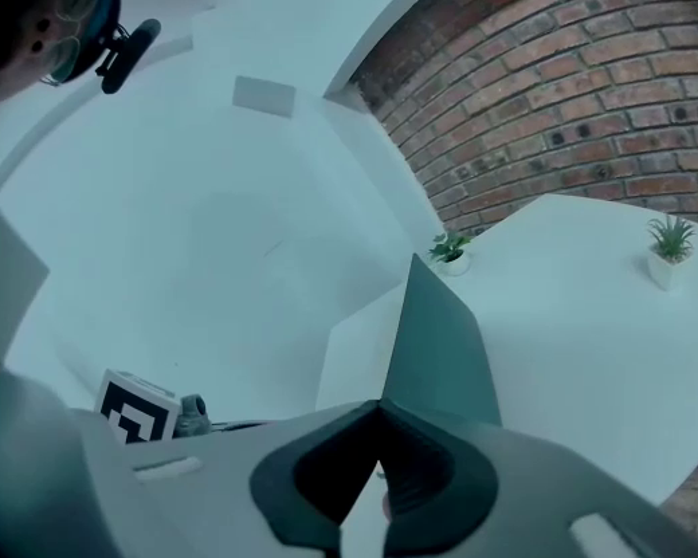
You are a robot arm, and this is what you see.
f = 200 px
distance camera pixel <551, 303>
a. 9.3 centimetres
b. 20.1 centimetres
b
distance camera pixel <255, 157>
a. 66.2 centimetres
b. 38.0 centimetres
c. 200.7 centimetres
d. 115.2 centimetres
a
distance camera pixel <426, 258>
a. 77.4 centimetres
b. 141.9 centimetres
a
